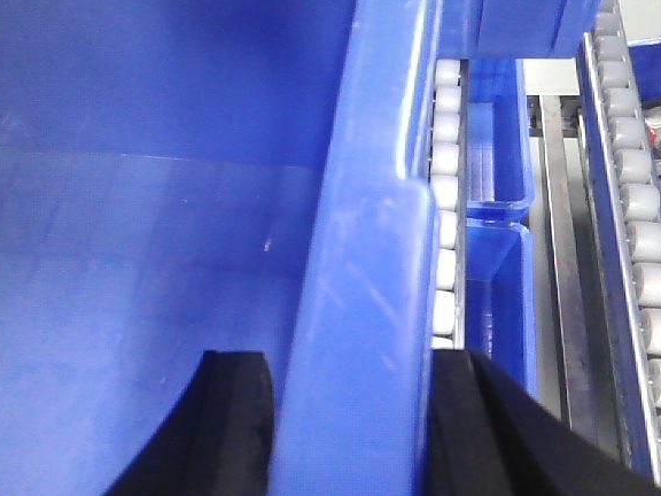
(1) depth of pixel (315, 361)
(Unit: centimeters) Reply in plain English.
Solution: Pixel (315, 361) sits about 9.4 cm away.
(2) Give the depth of pixel (420, 201) relative to the camera. (Unit: centimeters) Reply in plain English.
Solution: I'd say 10.6 cm.
(3) Please report the distance between the lens and pixel (497, 217). (Unit: centimeters) Reply in plain English.
Solution: Approximately 89.7 cm.
